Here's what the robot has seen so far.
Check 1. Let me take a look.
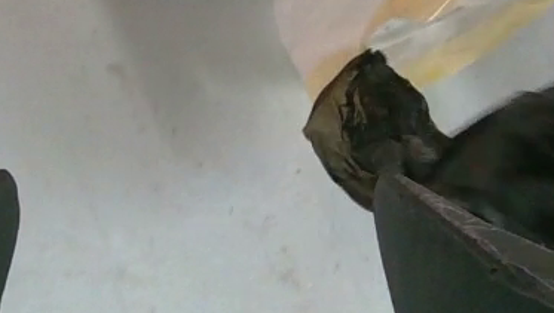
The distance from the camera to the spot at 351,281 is 44 cm.
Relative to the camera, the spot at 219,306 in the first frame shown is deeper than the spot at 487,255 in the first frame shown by 29 cm.
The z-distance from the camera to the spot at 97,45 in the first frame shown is 39 cm.
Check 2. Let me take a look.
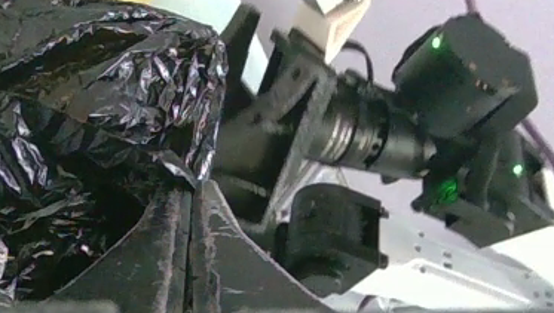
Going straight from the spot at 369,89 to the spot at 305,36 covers 5 cm.
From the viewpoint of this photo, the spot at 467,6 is 75 cm away.
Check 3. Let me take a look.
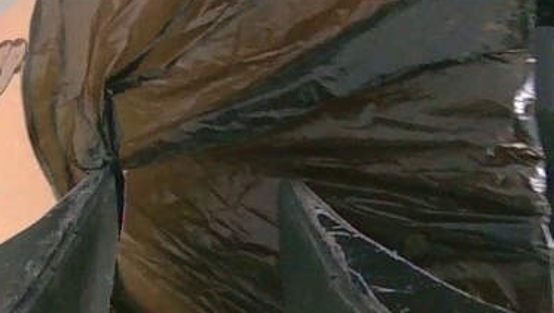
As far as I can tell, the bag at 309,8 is 14 cm from the camera.
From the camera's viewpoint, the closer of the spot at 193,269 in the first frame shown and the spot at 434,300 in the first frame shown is the spot at 434,300 in the first frame shown.
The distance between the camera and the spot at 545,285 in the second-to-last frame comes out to 52 cm.
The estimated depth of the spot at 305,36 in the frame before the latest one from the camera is 37 cm.
